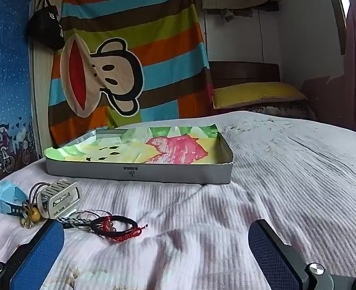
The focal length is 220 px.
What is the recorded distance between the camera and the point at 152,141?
55.7 cm

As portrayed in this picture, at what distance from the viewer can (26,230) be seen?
0.651 ft

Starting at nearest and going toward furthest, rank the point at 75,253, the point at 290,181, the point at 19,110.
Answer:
the point at 75,253 < the point at 290,181 < the point at 19,110

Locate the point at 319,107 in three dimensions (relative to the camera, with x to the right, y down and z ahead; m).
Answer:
(0.987, -0.270, 1.267)

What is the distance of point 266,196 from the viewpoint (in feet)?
0.91

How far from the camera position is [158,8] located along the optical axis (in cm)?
166.7

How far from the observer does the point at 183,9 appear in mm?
1660

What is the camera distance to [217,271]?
6.70 inches

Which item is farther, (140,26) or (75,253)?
(140,26)

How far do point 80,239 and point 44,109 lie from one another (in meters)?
1.51

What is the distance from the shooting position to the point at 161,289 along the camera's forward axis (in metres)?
0.14

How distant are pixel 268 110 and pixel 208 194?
1200 millimetres

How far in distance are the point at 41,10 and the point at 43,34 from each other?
0.18 meters

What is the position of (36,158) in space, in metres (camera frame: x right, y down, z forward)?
(-0.939, 0.079, 1.245)

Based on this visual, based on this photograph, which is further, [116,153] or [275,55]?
[275,55]

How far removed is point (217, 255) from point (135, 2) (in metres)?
2.03

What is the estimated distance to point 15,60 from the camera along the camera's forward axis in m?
0.95
